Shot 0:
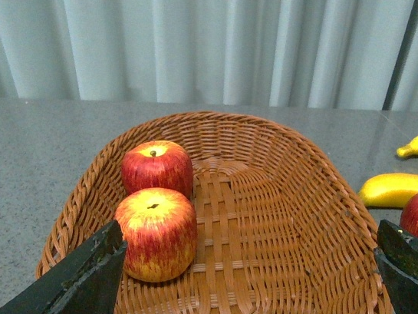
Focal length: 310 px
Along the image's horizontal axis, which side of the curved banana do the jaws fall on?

left

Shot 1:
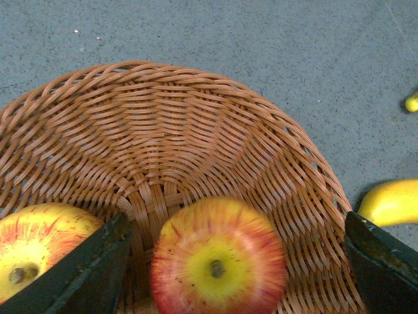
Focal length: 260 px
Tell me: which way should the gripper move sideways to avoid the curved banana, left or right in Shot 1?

left

